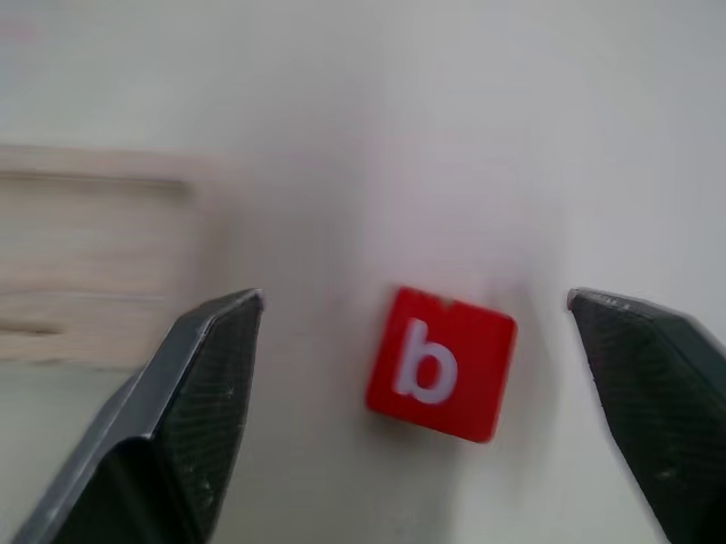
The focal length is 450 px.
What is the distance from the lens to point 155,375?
63 millimetres

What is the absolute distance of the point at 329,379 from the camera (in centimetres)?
10.1

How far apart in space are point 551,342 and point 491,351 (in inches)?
0.63

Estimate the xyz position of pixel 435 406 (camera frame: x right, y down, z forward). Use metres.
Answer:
(0.017, 0.029, 0.097)

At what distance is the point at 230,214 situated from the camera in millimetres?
111

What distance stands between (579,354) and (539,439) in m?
0.022

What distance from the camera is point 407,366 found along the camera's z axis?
98mm

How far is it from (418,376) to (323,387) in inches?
0.83

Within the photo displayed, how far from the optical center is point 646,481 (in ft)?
0.232

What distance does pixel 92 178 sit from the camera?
0.112 meters

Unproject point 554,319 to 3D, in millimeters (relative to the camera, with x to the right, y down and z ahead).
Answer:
(47, 11, 106)

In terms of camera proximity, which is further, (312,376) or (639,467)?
(312,376)

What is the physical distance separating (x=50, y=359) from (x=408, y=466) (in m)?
0.083

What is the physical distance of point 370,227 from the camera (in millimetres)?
113

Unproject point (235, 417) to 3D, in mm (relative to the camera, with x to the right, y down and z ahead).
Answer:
(-21, 26, 78)

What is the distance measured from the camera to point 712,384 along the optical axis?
0.061 m

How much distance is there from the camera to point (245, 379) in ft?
0.276

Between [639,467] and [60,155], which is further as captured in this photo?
[60,155]

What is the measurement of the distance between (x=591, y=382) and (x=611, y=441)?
1.3 centimetres

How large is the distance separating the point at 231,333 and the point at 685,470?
2.88 inches
